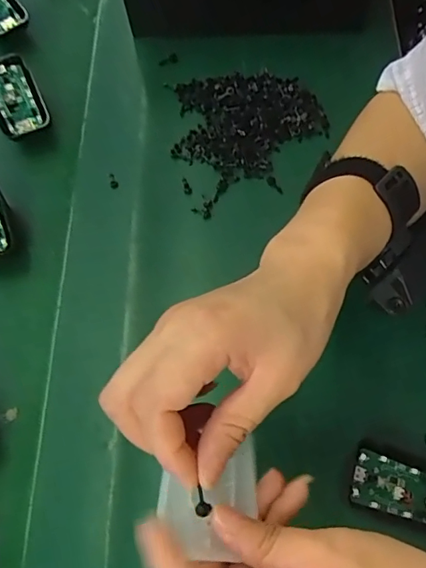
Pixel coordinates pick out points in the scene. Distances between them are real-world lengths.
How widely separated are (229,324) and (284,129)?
29.3 centimetres

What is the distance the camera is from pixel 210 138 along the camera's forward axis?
45.4 cm

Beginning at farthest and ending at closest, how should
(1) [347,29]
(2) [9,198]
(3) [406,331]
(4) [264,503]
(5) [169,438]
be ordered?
(1) [347,29]
(2) [9,198]
(3) [406,331]
(4) [264,503]
(5) [169,438]

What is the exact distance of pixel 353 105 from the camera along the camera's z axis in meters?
0.55

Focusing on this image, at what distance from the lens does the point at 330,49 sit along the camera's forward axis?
0.51 metres

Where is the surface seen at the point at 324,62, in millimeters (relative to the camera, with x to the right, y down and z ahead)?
(116, -220, 520)

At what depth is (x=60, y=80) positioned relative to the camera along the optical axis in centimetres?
52.1

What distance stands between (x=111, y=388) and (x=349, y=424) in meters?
0.18

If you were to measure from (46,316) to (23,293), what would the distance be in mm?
27

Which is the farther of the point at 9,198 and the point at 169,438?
the point at 9,198

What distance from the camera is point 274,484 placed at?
8.97 inches

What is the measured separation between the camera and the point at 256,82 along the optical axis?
1.538 feet

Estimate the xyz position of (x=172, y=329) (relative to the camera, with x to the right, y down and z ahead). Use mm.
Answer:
(-16, 20, 212)

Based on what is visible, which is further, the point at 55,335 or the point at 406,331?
the point at 55,335

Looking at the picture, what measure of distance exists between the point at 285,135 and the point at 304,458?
0.924 feet

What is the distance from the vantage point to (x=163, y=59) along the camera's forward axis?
50.8 cm

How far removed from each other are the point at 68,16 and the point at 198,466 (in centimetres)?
54.1

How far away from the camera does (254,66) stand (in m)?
0.52

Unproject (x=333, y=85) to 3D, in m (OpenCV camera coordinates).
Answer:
(0.129, -0.205, 0.534)

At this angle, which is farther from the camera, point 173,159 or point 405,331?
point 173,159

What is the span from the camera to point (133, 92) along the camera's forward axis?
579 millimetres

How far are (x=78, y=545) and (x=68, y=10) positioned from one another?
1.759ft

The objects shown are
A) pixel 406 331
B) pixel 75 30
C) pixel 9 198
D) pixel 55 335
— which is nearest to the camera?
pixel 406 331
